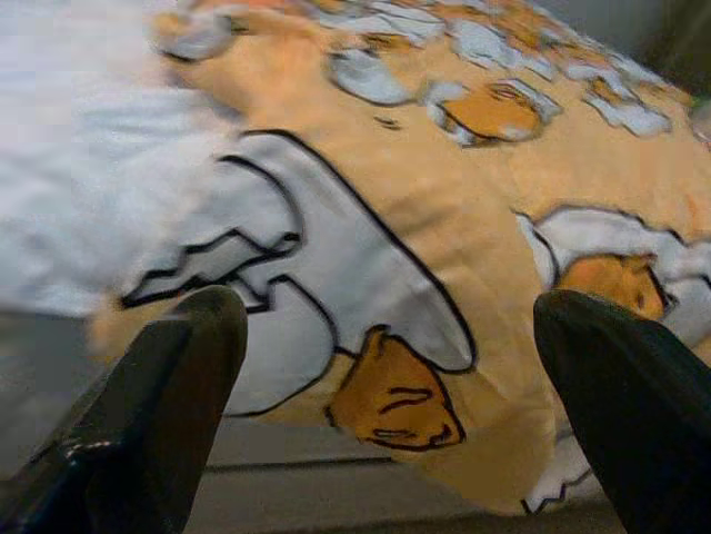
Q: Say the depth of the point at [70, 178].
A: 30.6 cm
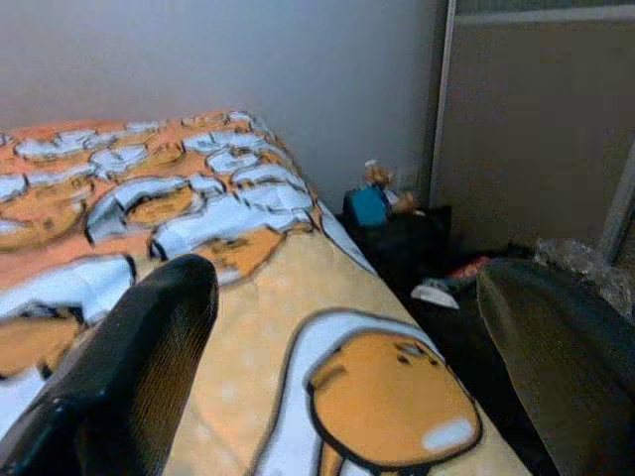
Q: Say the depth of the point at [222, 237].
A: 44.4 cm
